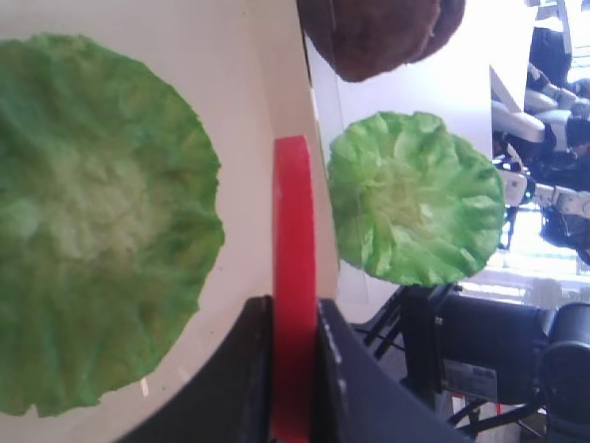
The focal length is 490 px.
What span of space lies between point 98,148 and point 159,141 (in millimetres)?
25

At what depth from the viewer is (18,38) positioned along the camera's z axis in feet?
0.529

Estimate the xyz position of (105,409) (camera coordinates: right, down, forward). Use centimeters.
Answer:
(-7.6, 7.5, 19.8)

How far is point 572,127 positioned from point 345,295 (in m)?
1.332

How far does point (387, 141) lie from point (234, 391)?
0.251 m

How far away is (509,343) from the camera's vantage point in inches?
17.91

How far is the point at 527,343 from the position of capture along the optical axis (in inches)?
17.50

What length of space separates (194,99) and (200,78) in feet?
0.035

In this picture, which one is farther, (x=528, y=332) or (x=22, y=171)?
(x=528, y=332)

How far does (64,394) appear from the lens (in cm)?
15.6

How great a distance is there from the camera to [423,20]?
0.750 ft

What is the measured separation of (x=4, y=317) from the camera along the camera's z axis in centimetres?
14.3

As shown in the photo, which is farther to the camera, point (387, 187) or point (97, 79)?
point (387, 187)

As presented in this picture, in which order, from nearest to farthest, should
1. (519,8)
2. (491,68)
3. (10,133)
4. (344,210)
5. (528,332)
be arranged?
1. (10,133)
2. (344,210)
3. (528,332)
4. (491,68)
5. (519,8)

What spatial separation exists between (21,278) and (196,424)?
10.4 cm

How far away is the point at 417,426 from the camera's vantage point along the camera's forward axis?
0.068 metres

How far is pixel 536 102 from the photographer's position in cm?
147.8

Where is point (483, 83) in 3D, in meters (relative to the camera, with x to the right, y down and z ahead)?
(0.242, -0.178, 0.631)

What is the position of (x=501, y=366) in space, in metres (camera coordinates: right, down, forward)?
(0.191, 0.134, 0.463)

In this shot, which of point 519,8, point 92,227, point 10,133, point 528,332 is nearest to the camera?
point 10,133

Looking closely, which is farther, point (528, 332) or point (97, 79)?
point (528, 332)

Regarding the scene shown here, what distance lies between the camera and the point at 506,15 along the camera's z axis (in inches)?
37.93

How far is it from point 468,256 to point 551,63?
1.816m
